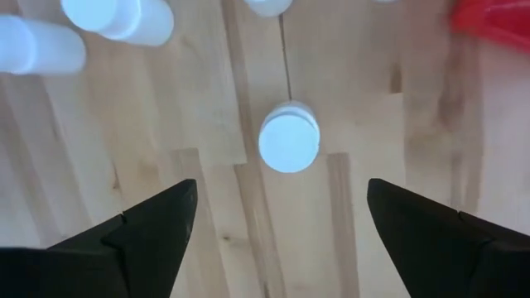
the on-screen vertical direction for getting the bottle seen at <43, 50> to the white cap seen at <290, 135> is down
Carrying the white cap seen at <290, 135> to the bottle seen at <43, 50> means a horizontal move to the left in the frame.
